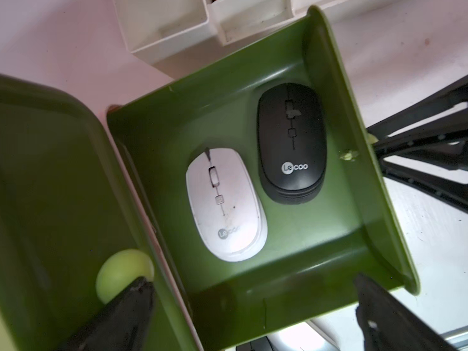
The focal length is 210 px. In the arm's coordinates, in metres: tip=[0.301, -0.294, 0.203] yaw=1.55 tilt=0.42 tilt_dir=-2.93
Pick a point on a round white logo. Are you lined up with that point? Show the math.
Round white logo: at (289, 167)
Spot straight below the gripper: (261, 226)
Offset right in the image ≈ 0.024 m
Offset up in the image ≈ 0.048 m
Image right, in the arm's axes = (cos(yaw), sin(yaw)) = (cos(1.55), sin(1.55)) = (0.021, 1.000)
Image up, in the arm's axes = (-sin(yaw), cos(yaw)) = (-1.000, 0.021)
Move = offset right × image right + offset up × image up = 0.024 × (0.021, 1.000) + 0.048 × (-1.000, 0.021) = (-0.047, 0.025) m
Goal = tip + move = (0.301, -0.294) + (-0.047, 0.025) = (0.254, -0.269) m
Length of the move = √((-0.047)² + 0.025²) = 0.053 m
Lined up (within 0.02 m)? 0.053 ≥ 0.02, so no
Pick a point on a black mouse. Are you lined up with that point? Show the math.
Black mouse: at (291, 134)
Spot straight below the gripper: (261, 226)
Offset right in the image ≈ 0.025 m
Offset up in the image ≈ 0.073 m
Image right, in the arm's axes = (cos(yaw), sin(yaw)) = (cos(1.55), sin(1.55)) = (0.021, 1.000)
Image up, in the arm's axes = (-sin(yaw), cos(yaw)) = (-1.000, 0.021)
Move = offset right × image right + offset up × image up = 0.025 × (0.021, 1.000) + 0.073 × (-1.000, 0.021) = (-0.072, 0.027) m
Goal = tip + move = (0.301, -0.294) + (-0.072, 0.027) = (0.229, -0.267) m
Length of the move = √((-0.072)² + 0.027²) = 0.077 m
Lined up (within 0.02 m)? 0.077 ≥ 0.02, so no
